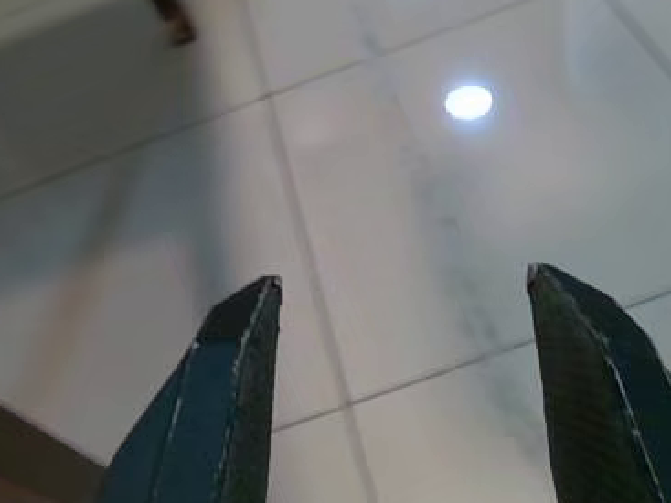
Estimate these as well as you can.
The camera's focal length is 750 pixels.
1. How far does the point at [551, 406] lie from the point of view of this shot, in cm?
Approximately 10.5 cm
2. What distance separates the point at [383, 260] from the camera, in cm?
Approximately 92.1 cm
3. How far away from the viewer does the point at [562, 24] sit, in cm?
Approximately 104.6 cm
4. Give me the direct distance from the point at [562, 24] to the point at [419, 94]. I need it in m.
Approximately 0.228 m
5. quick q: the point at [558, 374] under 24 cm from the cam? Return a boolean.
True
